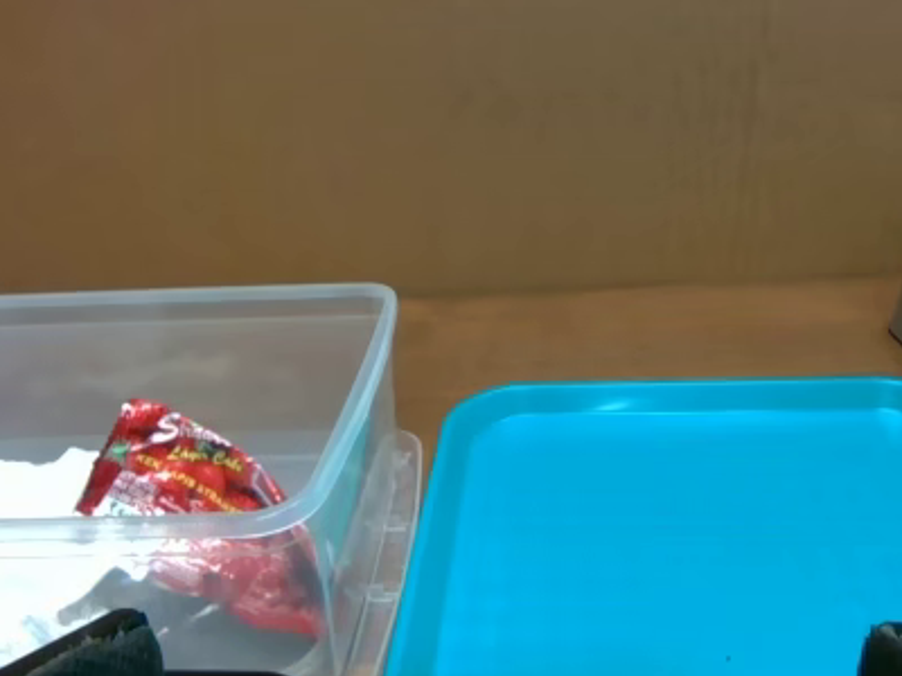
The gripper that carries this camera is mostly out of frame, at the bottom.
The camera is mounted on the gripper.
Q1. What distance along the pointing axis separates the jaws from the large teal serving tray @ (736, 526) in mm?
A1. Approximately 218 mm

Q2. to reach the large teal serving tray do the jaws go right? Write 1 for yes and 0 for no.
A2. 1

